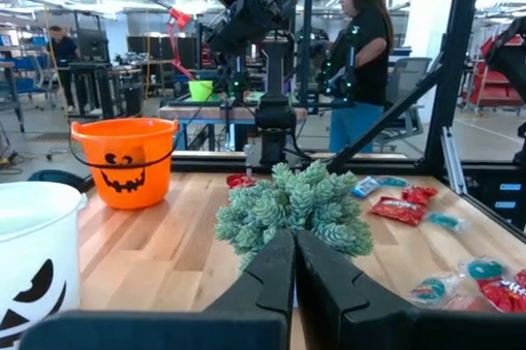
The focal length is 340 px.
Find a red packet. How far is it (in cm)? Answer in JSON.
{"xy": [393, 208], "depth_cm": 57.5}
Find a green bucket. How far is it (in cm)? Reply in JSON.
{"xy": [199, 86], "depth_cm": 201.2}
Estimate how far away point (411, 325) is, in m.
0.04
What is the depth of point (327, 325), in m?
0.07
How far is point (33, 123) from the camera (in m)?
5.05
